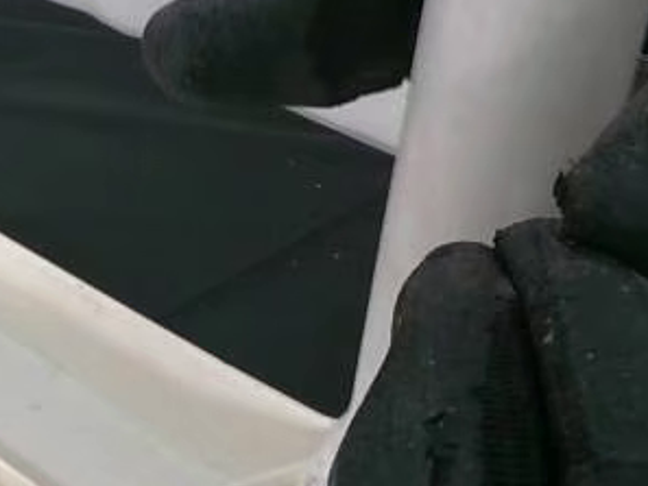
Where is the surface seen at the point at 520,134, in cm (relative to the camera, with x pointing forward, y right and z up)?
(13.0, 2.9, 1.6)

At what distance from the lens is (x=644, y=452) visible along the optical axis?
0.060 m

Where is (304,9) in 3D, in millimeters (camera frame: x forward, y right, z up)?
(136, -3, 36)

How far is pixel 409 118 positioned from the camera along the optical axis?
0.477 feet

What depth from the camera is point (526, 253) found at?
8.6cm

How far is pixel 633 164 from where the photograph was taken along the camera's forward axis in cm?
8.6

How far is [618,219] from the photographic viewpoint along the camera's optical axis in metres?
0.086

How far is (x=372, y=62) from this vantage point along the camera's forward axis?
15.1cm

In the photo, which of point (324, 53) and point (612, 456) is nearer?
point (612, 456)

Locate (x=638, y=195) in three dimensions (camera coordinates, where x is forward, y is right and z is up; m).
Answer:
(0.085, 0.031, 0.005)

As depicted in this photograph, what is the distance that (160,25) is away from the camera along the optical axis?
135 millimetres

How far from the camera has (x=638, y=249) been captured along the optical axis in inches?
3.40

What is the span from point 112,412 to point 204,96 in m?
0.152

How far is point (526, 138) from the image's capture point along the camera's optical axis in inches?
5.12

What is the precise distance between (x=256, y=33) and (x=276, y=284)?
24.0 centimetres

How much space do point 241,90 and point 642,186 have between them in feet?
0.232

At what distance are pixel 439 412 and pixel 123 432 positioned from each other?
207mm

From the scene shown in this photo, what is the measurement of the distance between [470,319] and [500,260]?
1.5 cm
